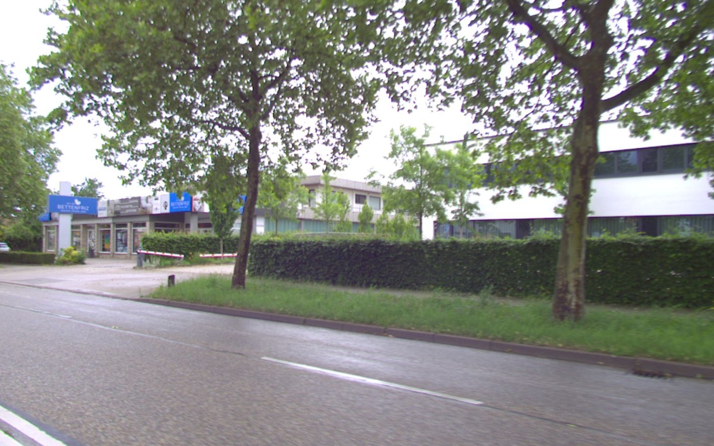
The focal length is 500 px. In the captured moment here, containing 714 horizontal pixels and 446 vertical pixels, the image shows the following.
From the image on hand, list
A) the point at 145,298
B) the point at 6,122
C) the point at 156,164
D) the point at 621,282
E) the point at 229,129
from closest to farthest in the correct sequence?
the point at 621,282 → the point at 145,298 → the point at 229,129 → the point at 156,164 → the point at 6,122

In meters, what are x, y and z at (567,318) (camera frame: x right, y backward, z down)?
(3.75, -9.47, 1.67)

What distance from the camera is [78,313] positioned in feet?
36.6

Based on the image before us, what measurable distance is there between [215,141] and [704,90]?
14.1 m

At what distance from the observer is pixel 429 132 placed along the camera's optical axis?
20517mm

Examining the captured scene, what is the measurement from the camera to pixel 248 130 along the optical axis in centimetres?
1695

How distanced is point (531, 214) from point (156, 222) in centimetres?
2844

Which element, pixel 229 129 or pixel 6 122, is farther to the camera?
pixel 6 122

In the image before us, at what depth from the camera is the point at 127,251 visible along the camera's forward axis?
4171 cm

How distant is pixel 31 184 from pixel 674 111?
36.2 m

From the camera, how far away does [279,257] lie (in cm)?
1966

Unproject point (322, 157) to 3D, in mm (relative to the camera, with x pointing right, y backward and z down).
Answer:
(-1177, -16674, -2105)

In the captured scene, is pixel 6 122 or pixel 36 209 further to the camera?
pixel 36 209

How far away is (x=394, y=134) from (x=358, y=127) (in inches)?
222

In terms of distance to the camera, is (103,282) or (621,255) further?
(103,282)

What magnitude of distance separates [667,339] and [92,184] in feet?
205

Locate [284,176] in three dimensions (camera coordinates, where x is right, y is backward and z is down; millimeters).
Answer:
(-2635, -18114, -1649)

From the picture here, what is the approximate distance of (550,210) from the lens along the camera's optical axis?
29.0 m

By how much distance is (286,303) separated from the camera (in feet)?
39.0

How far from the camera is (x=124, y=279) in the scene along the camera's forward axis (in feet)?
70.7

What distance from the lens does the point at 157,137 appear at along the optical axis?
16.8 meters

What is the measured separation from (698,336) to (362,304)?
598 cm

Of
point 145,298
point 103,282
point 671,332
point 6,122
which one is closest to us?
point 671,332
